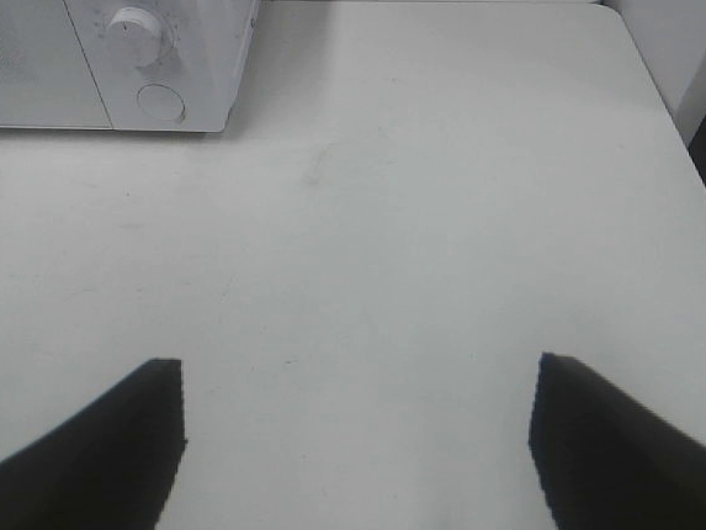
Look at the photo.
Need depth of the point at x=595, y=68 from the camera. Use a full sentence.
The camera sees the point at x=595, y=68 at a depth of 0.601 m.
What's the range from the camera to the point at x=665, y=228? Use a full sentence.
The point at x=665, y=228 lies at roughly 0.469 m from the camera.
how far away is the point at x=578, y=508 from the camera in this shot
Use a full sentence.
Along the camera's viewing axis, the point at x=578, y=508 is 0.103 m out.
